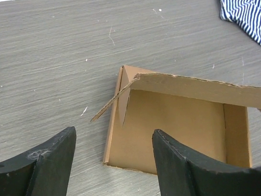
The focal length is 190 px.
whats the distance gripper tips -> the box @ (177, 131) Around 28.1 cm to the box @ (177, 131).
